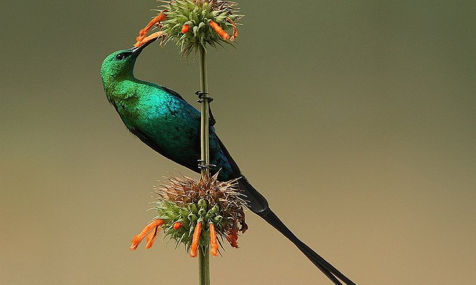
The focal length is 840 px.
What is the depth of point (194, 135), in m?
0.636
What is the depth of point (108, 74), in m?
0.631
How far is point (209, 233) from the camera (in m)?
0.554
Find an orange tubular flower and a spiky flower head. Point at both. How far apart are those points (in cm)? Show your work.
Orange tubular flower: at (196, 240), depth ≈ 53.5 cm
Spiky flower head: at (196, 213), depth ≈ 55.5 cm
Difference in the image plane ≈ 1.6 cm
Depth difference = 55.5 − 53.5 = 2.0 cm
Distance = √(difference in the image plane² + depth difference²) = √(1.6² + 2.0²) = 2.6 cm
